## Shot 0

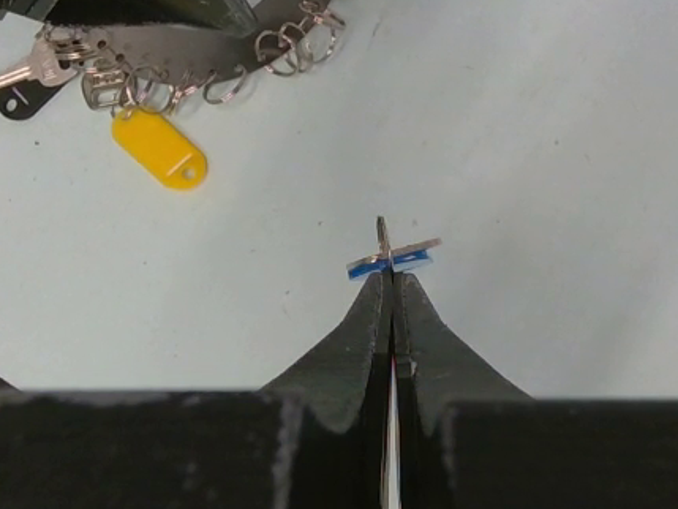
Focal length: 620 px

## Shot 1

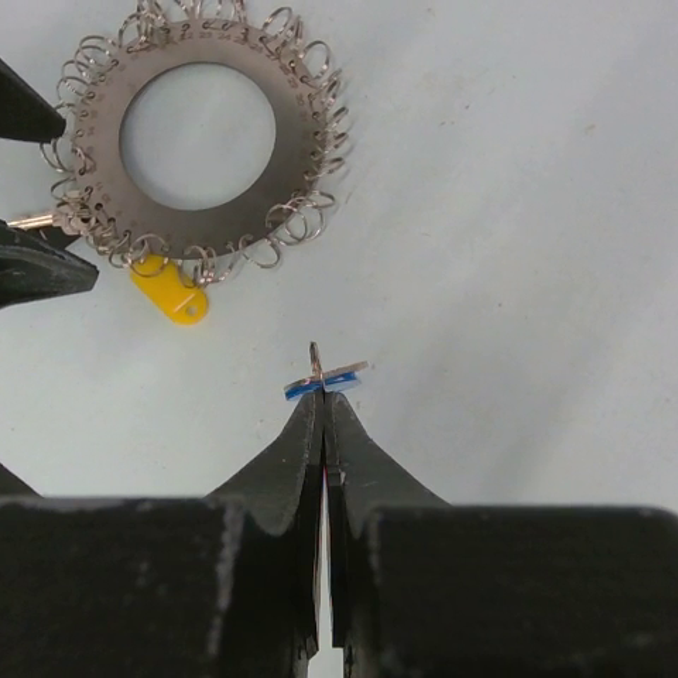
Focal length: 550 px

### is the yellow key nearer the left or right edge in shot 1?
left

